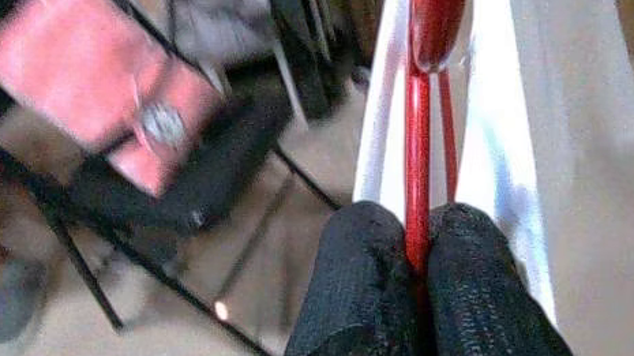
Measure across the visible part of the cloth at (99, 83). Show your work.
Physical size ≈ 21.4 cm
Endpoints: (63, 129), (144, 29)
Size in pixels = sqrt((144 - 63)^2 + (129 - 29)^2) = 129 px
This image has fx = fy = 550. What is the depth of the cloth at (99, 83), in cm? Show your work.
Distance from the camera = focal length * physical size / size in pixels = 550 * 21.4 / 129 = 91.2 cm
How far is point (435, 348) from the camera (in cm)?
6.8
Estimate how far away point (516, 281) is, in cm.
7.2
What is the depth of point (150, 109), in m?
0.946
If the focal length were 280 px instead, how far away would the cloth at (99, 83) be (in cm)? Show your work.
Distance from the camera = focal length * physical size / size in pixels = 280 * 21.4 / 129 = 46.4 cm
